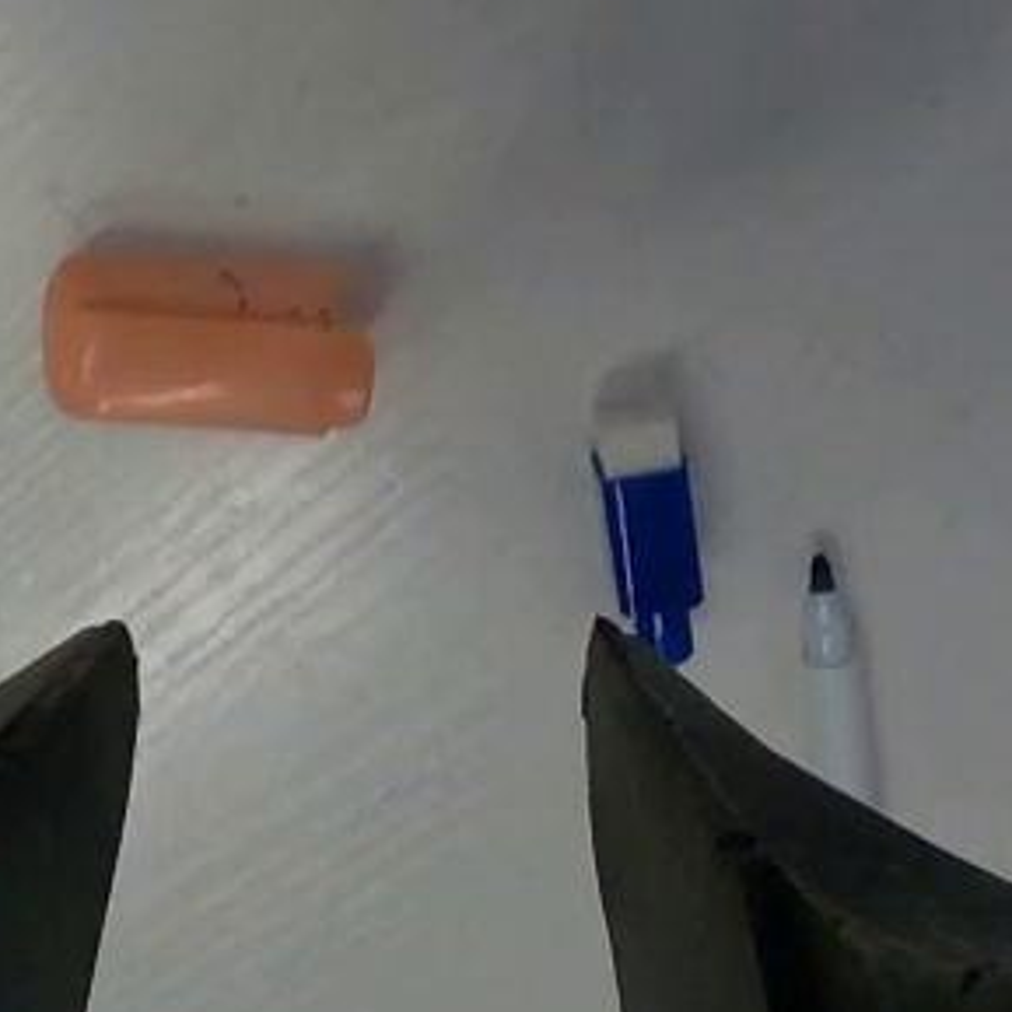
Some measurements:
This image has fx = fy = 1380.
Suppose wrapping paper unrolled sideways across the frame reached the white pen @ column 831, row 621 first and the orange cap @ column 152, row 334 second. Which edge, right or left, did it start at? Right
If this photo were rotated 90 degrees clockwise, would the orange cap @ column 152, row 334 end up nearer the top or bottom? Top
